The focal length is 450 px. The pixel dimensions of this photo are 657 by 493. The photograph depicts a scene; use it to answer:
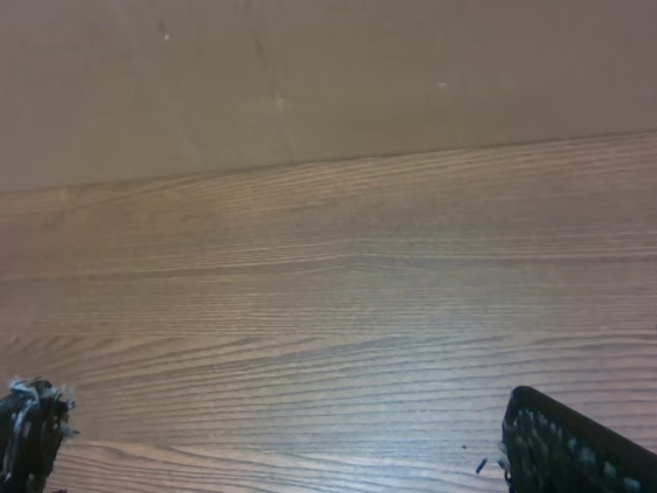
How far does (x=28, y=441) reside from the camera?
0.246ft

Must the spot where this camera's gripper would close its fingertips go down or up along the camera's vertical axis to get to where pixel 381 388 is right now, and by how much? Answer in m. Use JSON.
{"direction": "down", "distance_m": 0.111}

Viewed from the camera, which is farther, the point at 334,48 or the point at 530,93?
the point at 530,93

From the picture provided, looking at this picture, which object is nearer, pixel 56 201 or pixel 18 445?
pixel 18 445

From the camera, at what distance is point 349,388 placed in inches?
18.36

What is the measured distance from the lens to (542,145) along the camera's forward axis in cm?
58.7

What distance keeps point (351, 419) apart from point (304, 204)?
27.9 centimetres

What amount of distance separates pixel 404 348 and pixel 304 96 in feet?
1.03

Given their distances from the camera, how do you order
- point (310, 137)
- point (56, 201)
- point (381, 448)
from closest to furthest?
point (381, 448) → point (310, 137) → point (56, 201)

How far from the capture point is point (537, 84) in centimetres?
52.0

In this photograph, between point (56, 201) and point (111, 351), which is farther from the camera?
point (56, 201)

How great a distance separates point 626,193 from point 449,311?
0.25m

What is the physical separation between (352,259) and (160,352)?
256 mm

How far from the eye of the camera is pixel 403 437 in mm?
436

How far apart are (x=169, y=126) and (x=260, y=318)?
287mm

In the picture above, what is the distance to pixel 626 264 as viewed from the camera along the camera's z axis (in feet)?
1.61

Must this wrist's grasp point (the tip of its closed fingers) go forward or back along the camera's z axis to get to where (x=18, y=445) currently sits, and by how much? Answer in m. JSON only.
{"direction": "back", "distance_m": 0.022}

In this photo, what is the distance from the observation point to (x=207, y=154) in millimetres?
626

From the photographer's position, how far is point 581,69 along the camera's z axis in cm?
50.3

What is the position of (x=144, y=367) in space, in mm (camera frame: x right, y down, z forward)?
(-220, 145, 512)

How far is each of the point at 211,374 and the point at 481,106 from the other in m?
0.45

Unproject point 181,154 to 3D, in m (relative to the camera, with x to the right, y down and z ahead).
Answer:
(-0.214, -0.134, 0.627)

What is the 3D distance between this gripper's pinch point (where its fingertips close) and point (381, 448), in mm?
379

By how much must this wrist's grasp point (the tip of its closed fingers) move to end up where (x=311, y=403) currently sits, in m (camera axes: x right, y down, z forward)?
(-0.010, 0.129, 0.369)

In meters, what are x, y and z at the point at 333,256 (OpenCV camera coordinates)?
(0.004, 0.013, 0.550)

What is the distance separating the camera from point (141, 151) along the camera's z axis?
623 millimetres

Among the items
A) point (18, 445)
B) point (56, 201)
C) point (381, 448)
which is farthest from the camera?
point (56, 201)
